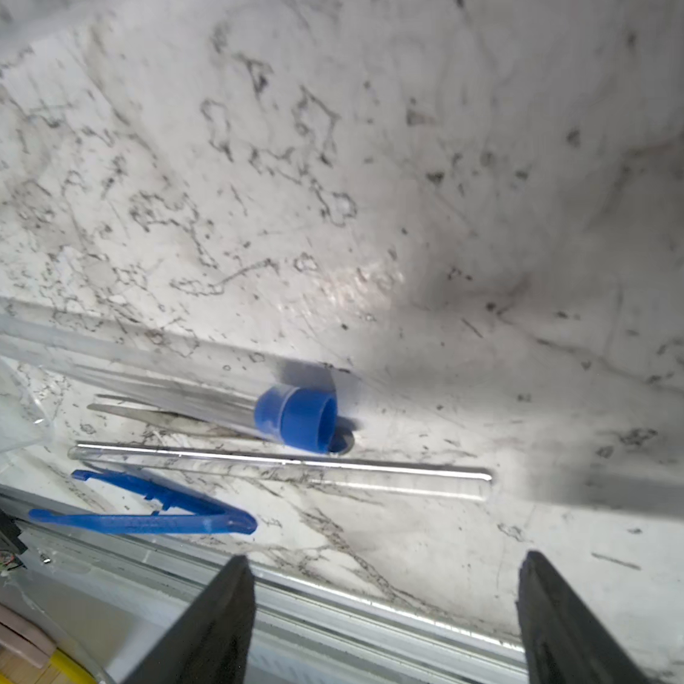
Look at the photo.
### Which side of the silver tweezers located at (168, 418), left or right as the camera sees it, would you poke so that it slides farther from the thin stick located at (280, 469)?
right

### Want the silver tweezers located at (168, 418) farther from the image centre? Push it from which side, left or right?
right

